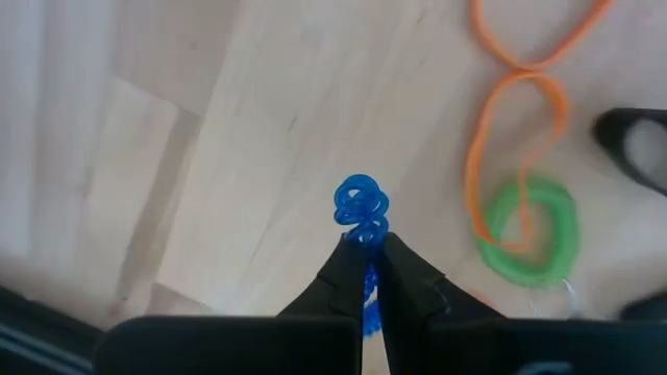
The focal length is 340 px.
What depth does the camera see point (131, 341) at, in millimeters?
35
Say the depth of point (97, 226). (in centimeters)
18.7
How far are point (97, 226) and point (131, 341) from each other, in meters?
0.188
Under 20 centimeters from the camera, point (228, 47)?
yes
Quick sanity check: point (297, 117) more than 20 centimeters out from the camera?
no
